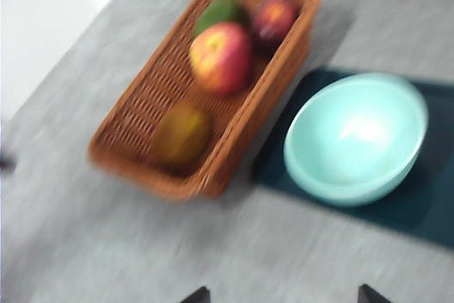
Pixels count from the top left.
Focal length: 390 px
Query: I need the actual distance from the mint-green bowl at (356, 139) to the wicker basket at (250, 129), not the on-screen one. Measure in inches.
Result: 4.6
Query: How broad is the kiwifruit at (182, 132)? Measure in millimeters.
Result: 58
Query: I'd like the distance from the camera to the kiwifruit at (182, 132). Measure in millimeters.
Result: 431
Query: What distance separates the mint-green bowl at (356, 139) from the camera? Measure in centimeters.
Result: 39.0
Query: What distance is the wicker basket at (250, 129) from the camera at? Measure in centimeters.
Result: 42.9
